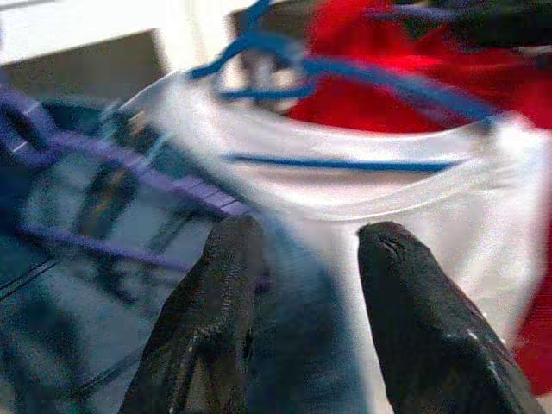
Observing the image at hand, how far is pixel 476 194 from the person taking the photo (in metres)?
0.205

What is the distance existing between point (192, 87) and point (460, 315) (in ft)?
0.712

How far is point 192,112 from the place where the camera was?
0.237m

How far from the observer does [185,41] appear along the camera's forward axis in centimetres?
58.4

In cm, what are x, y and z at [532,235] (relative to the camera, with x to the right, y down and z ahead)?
(15.4, 1.8, 21.3)

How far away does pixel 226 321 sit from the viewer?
62 mm

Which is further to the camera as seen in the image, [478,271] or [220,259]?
[478,271]

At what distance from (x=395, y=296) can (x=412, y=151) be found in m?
0.150

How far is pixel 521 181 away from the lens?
0.193 m

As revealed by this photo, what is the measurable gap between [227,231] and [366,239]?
3.6cm

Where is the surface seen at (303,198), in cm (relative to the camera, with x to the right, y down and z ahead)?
(1.7, -0.5, 25.0)

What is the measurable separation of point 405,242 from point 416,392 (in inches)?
1.23

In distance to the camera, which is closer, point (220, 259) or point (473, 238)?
point (220, 259)

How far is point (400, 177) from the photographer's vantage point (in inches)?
8.57

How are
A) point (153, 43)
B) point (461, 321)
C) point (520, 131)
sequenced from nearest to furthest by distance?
point (461, 321) < point (520, 131) < point (153, 43)

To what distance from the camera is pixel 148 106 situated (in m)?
0.237

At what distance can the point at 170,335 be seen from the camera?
0.061 m

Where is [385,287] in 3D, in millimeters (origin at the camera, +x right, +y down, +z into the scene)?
(24, 18, 79)

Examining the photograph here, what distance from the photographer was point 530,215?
0.205m

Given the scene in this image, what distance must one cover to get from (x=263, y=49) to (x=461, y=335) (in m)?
0.193

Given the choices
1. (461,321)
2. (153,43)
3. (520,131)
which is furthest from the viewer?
(153,43)

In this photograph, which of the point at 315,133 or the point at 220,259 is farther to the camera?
the point at 315,133

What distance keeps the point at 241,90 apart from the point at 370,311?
181 millimetres
